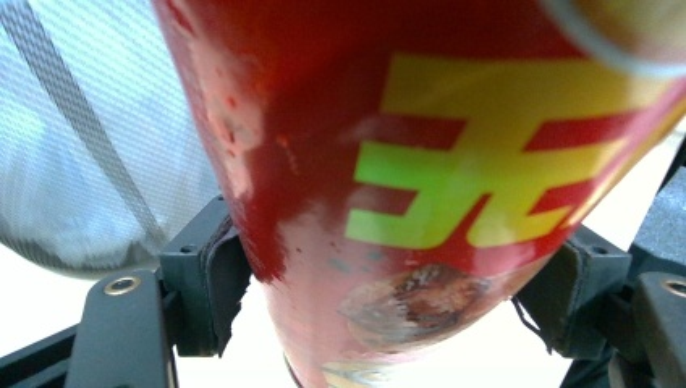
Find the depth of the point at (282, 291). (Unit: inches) 2.7 inches
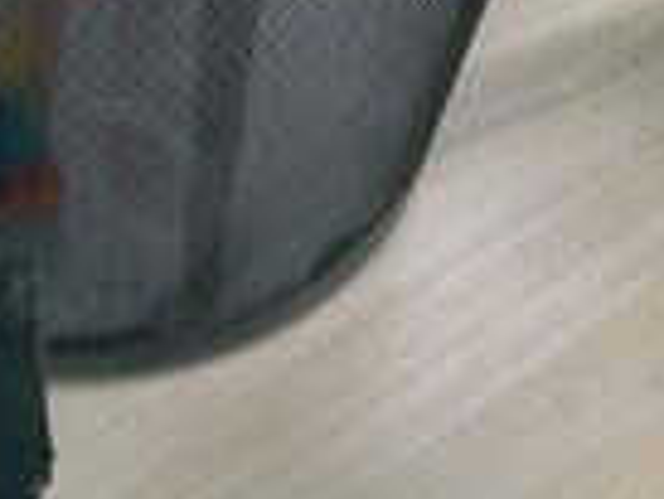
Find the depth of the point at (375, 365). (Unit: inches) 9.6 inches
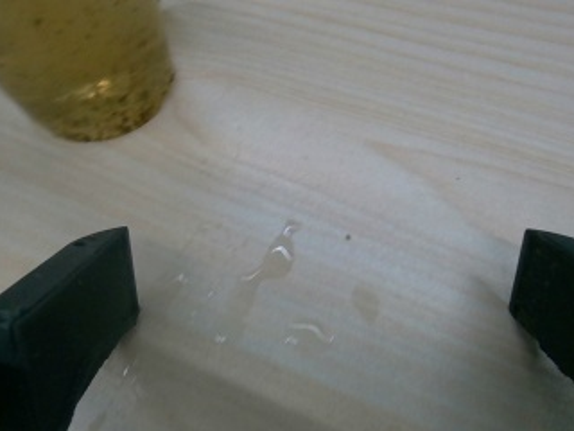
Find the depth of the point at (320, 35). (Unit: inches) 5.6 inches
